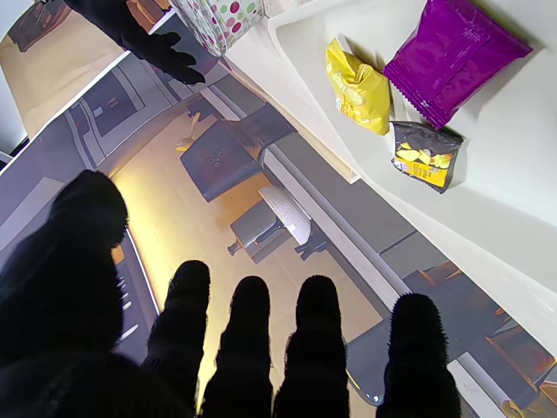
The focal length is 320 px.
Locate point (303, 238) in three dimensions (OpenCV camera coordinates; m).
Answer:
(0.042, 0.054, 0.580)

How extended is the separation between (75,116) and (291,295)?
0.942 m

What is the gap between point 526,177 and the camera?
0.232m

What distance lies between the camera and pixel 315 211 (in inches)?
23.45

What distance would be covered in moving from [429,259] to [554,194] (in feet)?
1.043

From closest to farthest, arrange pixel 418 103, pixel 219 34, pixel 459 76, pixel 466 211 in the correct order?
pixel 459 76, pixel 418 103, pixel 466 211, pixel 219 34

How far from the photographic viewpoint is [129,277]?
2.160 feet

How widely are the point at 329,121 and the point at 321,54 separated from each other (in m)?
0.070

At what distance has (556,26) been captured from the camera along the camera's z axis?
152mm

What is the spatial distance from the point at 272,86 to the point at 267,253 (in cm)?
34.7

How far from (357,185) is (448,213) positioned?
0.285 meters

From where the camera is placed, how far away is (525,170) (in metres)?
0.229

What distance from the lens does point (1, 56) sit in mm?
2246

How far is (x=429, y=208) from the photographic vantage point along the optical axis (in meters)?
0.337

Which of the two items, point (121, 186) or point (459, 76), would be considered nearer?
point (459, 76)

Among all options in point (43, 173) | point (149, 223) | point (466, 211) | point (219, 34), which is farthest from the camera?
point (43, 173)

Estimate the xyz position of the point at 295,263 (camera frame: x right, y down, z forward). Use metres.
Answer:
(0.027, 0.096, 0.565)

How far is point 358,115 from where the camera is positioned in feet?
1.011

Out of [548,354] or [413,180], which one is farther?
[548,354]

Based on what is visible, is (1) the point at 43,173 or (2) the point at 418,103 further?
(1) the point at 43,173

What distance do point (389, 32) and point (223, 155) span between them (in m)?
0.516

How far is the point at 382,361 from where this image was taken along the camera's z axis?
0.474m

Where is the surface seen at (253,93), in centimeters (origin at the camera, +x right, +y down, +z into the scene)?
(-6.3, -27.6, 76.4)
